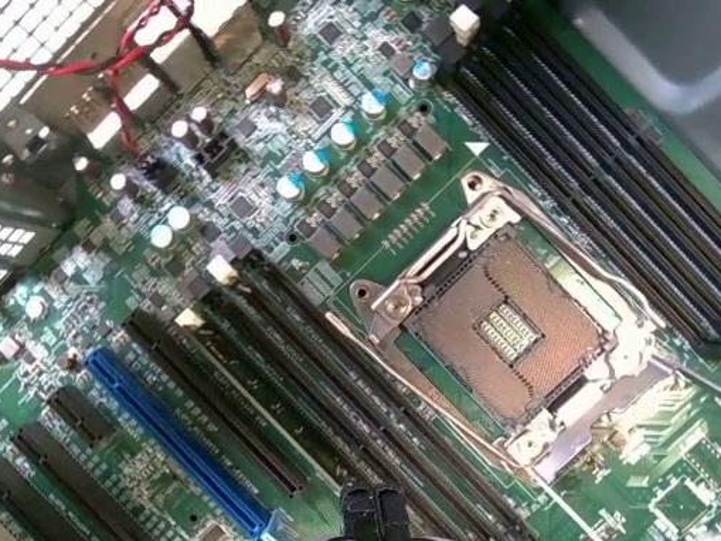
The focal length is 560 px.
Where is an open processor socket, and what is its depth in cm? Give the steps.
Pixel: (516, 333)
Opposite edges: (426, 251), (606, 413)
Apparent size = √((606 - 426)² + (413 - 251)²) = 242 px
True size ≈ 8.4 cm
Distance from the camera = focal length × true size / apparent size = 560 × 8.4 / 242 = 19.4 cm
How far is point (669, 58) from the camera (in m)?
0.179
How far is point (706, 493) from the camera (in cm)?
20.3
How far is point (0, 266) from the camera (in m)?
0.196
